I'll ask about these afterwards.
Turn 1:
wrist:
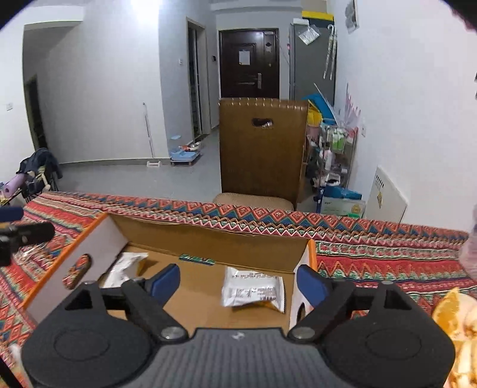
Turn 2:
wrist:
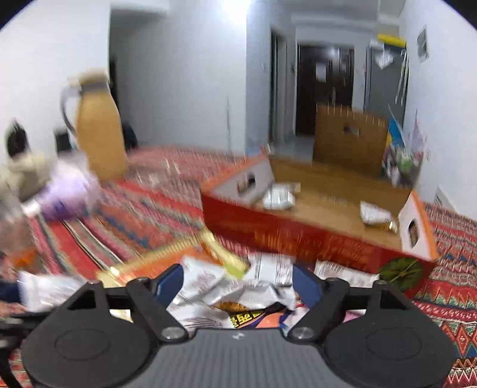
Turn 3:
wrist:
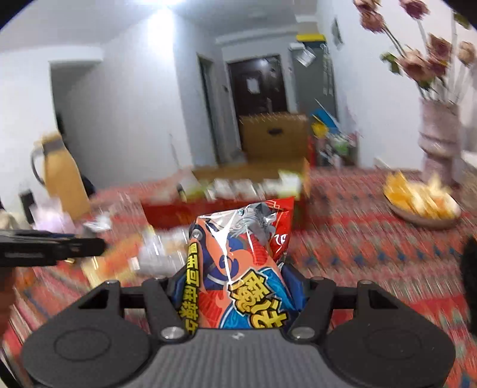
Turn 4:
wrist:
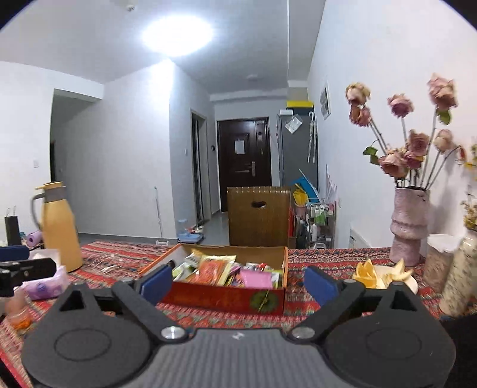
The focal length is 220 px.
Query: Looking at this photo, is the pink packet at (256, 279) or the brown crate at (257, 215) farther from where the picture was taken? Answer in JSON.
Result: {"result": "brown crate"}
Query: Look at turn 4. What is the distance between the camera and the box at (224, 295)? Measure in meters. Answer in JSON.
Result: {"result_m": 0.42}
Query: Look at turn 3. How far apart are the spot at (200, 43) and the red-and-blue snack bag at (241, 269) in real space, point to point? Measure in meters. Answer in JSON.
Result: {"result_m": 4.16}
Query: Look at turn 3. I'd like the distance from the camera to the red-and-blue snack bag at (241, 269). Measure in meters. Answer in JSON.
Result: {"result_m": 0.11}
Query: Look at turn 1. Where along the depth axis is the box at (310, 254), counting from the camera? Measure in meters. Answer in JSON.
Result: {"result_m": 0.25}
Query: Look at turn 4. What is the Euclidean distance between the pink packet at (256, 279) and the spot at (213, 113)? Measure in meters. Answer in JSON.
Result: {"result_m": 4.86}
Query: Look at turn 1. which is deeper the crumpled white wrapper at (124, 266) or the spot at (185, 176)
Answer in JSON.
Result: {"result": "spot at (185, 176)"}
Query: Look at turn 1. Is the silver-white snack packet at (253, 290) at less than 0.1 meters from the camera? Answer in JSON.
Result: {"result": false}
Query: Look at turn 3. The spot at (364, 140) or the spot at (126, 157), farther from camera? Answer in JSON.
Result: {"result": "spot at (126, 157)"}
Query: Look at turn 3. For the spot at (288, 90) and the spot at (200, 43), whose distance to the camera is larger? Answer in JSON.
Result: {"result": "spot at (288, 90)"}
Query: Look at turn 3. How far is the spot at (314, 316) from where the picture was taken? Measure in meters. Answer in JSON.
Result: {"result_m": 0.06}
